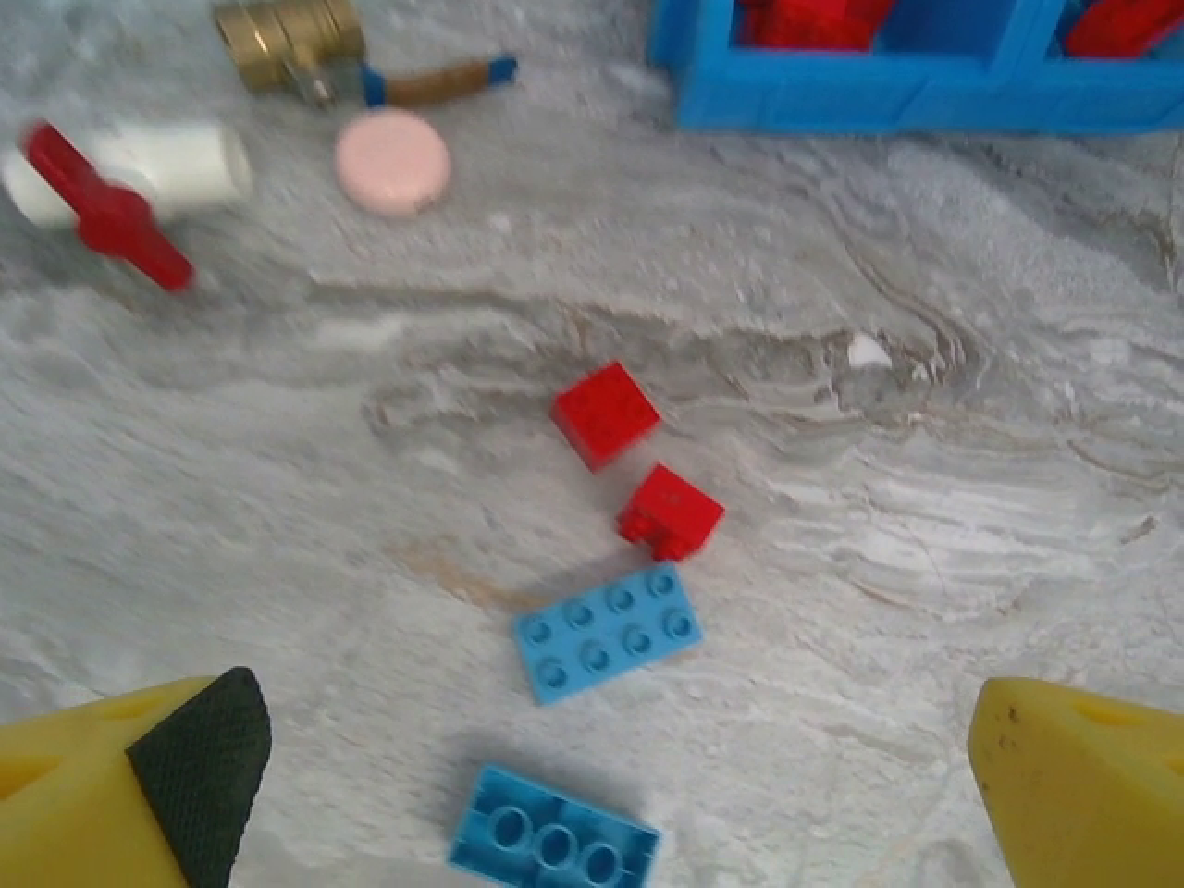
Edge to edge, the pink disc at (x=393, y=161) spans five centimetres.
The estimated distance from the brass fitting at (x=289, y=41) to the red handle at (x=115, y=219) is eleven centimetres.
